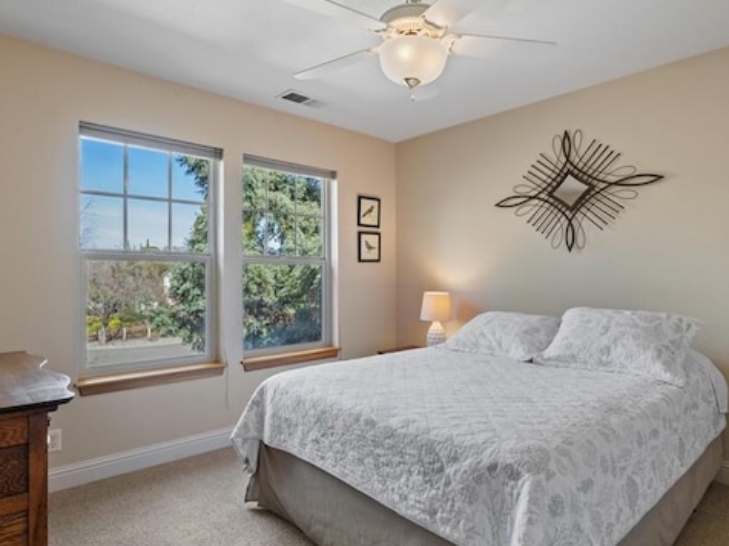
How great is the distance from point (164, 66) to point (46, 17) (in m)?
0.66

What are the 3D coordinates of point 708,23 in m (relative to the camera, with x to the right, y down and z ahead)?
(1.77, -1.29, 2.47)

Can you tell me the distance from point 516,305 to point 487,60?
5.90 feet

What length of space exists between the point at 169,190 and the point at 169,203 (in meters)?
0.08

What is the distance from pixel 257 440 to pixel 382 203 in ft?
8.81

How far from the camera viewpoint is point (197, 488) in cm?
267

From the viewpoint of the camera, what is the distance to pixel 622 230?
315 cm

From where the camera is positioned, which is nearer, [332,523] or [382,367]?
[332,523]

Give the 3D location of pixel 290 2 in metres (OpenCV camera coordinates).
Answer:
(-0.27, -1.00, 1.75)

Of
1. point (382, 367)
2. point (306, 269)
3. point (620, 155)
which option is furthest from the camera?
point (306, 269)

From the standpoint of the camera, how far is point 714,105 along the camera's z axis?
279 centimetres

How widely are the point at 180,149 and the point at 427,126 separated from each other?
81.8 inches

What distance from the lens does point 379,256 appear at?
4477 millimetres

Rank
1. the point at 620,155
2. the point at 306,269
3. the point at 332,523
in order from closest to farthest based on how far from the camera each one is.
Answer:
the point at 332,523 < the point at 620,155 < the point at 306,269

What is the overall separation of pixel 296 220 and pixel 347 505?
8.32 feet

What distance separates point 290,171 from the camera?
384cm

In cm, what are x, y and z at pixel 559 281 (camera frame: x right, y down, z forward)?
(142, 6, 344)

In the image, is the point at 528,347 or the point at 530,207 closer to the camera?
the point at 528,347

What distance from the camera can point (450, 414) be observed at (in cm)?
179

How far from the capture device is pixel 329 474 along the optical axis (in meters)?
2.03

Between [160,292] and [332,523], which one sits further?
[160,292]

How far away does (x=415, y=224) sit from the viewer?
14.6 feet

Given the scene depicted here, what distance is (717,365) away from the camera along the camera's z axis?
9.09 feet
